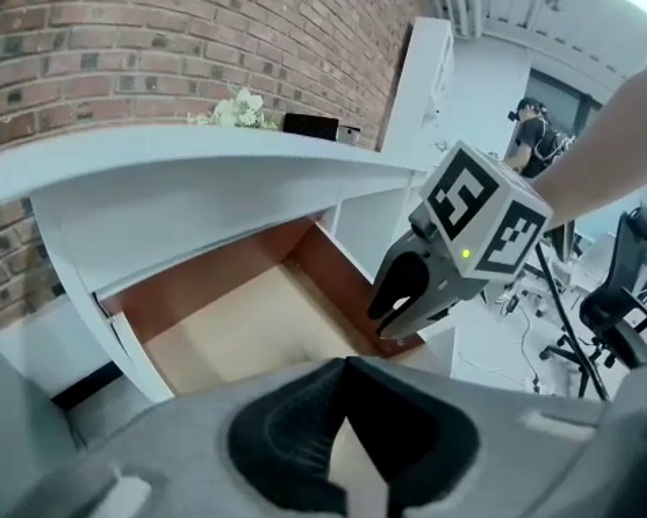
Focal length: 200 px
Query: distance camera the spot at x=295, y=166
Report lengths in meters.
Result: 0.201 m
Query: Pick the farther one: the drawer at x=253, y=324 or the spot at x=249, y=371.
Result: The drawer at x=253, y=324
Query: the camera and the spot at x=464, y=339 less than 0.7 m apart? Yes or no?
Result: No
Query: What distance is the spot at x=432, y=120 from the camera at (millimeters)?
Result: 1624 mm
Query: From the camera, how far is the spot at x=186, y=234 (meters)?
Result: 0.145 m
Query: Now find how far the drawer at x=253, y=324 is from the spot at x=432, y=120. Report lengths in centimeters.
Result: 229.7 cm
